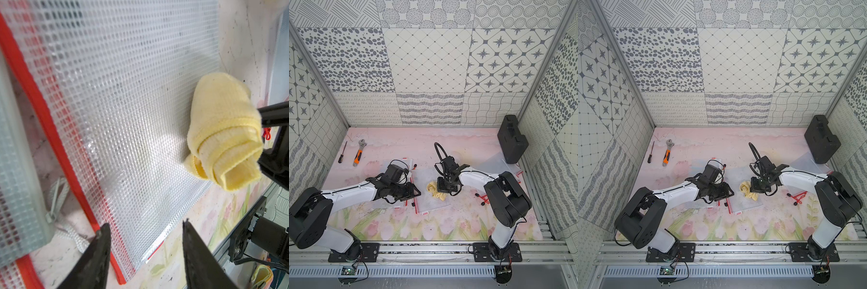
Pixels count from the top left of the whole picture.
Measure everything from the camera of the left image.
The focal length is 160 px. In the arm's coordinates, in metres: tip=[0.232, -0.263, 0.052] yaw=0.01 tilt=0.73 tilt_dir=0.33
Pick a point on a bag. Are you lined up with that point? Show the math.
Bag: pixel (119, 100)
Going straight down, the gripper lands at: (115, 202)
Offset right in the image ~ 0.003 m
Offset up in the image ~ 0.071 m
Image right, in the arm's axes = (cos(yaw), sin(yaw)) = (cos(0.01), sin(0.01)) = (1.000, 0.010)
Image up, in the arm's axes = (-sin(yaw), cos(yaw)) = (-0.010, 1.000)
Move = offset right * image right + offset up * image up = 0.003 * (1.000, 0.010) + 0.071 * (-0.010, 1.000) = (0.002, 0.071) m
Target = tip + move = (0.232, -0.263) + (0.002, 0.071) = (0.234, -0.192) m
Distance to move = sqrt(0.002**2 + 0.071**2) = 0.071 m
Lined up (within 0.02 m)? 0.071 >= 0.02, so no
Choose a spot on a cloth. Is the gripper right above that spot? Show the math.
Cloth: pixel (224, 130)
Going straight down, the gripper lands at: (115, 202)
Offset right in the image ~ 0.057 m
Offset up in the image ~ 0.052 m
Image right, in the arm's axes = (cos(yaw), sin(yaw)) = (cos(0.01), sin(0.01)) = (1.000, 0.010)
Image up, in the arm's axes = (-sin(yaw), cos(yaw)) = (-0.010, 1.000)
Move = offset right * image right + offset up * image up = 0.057 * (1.000, 0.010) + 0.052 * (-0.010, 1.000) = (0.056, 0.053) m
Target = tip + move = (0.232, -0.263) + (0.056, 0.053) = (0.288, -0.210) m
Distance to move = sqrt(0.056**2 + 0.053**2) = 0.077 m
Lined up (within 0.02 m)? 0.077 >= 0.02, so no
